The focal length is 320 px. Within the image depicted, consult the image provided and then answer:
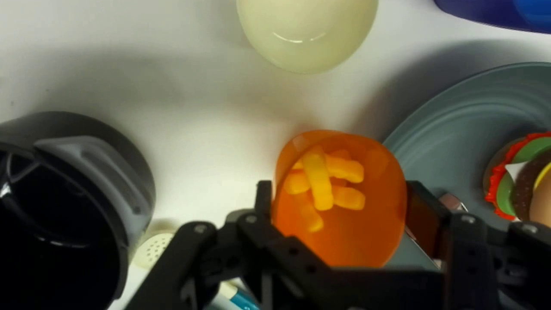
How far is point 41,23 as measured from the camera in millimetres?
189

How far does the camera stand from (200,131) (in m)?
0.227

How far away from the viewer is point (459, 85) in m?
0.217

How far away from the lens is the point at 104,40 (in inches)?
7.74

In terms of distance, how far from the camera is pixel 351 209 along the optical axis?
18.9 cm

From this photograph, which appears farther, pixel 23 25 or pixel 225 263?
pixel 23 25

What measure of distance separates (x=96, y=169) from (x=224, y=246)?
0.075 m

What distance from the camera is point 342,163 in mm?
184

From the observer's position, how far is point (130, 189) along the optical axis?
0.155 meters

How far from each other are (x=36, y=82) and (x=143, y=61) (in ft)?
0.221

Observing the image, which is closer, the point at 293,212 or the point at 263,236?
the point at 263,236

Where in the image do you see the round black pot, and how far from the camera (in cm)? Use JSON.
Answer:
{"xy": [64, 215], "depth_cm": 22.6}

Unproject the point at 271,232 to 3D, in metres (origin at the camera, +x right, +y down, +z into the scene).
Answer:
(-0.002, 0.027, 0.110)

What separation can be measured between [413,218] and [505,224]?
0.211 m

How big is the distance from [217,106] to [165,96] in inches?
1.38

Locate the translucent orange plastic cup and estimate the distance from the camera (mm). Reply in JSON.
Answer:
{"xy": [357, 241], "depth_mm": 181}

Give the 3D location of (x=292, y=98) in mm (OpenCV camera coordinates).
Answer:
(12, -41, 228)

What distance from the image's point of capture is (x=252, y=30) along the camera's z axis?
7.01 inches

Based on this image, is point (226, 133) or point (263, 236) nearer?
point (263, 236)

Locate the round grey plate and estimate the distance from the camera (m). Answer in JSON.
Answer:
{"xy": [452, 116], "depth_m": 0.248}
